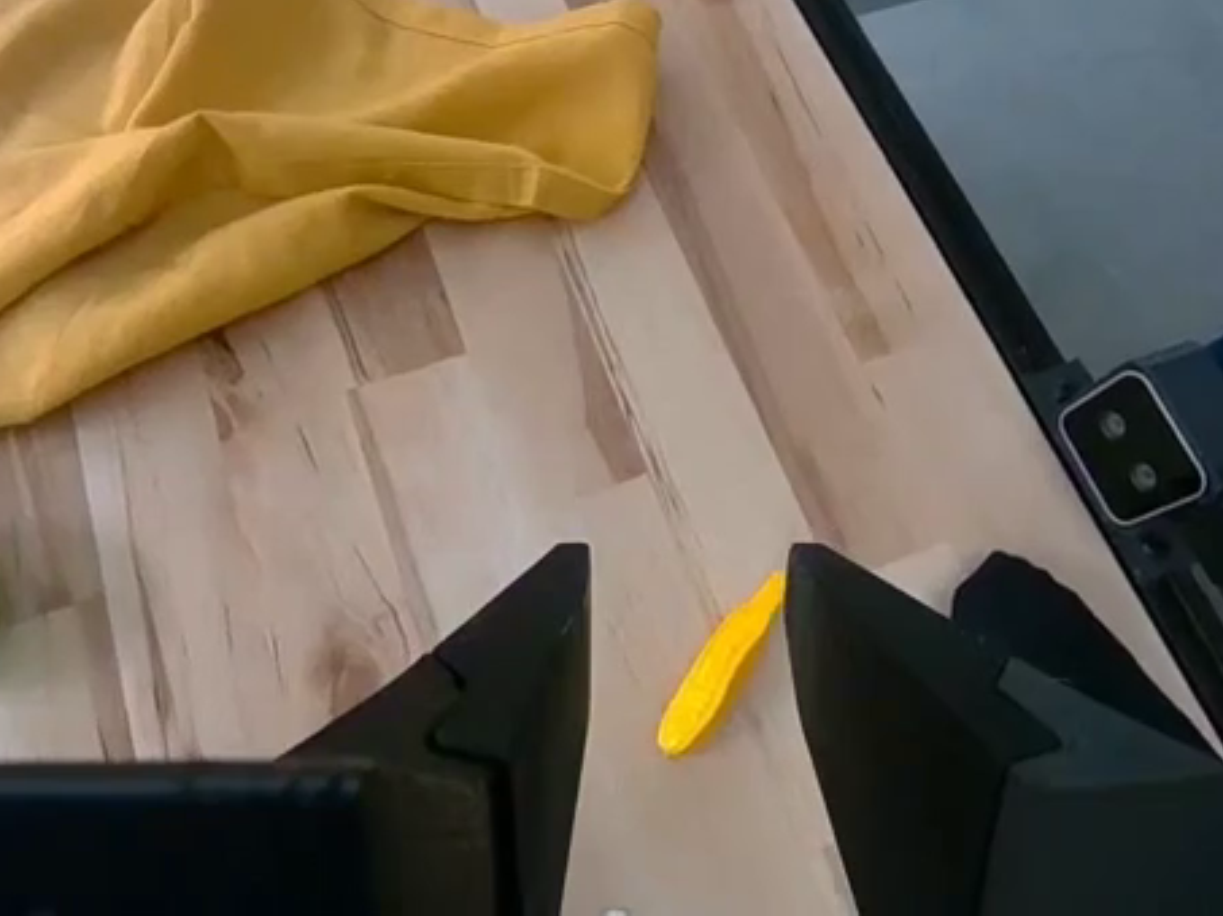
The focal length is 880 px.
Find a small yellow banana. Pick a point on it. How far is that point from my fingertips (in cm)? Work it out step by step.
Where the fingertips would meet: at (705, 590), depth: about 11.0 cm
Small yellow banana: at (716, 671), depth: about 26.4 cm
Forward = object depth - fingertip depth = 26.4 - 11.0 = 15.4 cm
Right of the fingertips: about 1.8 cm
Down from the fingertips: about 5.1 cm
Total distance = sqrt(forward^2 + right^2 + down^2) = sqrt(15.4^2 + 1.8^2 + 5.1^2) = 16.3 cm
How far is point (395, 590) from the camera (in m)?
0.280
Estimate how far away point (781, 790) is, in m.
0.265
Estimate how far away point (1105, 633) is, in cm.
26.9
